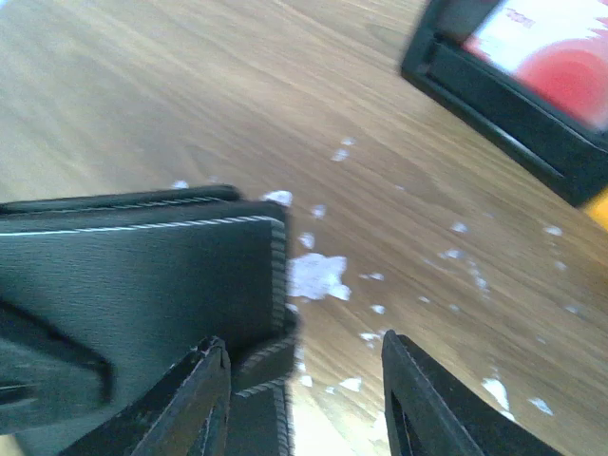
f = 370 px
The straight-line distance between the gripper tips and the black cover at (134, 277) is two inches.
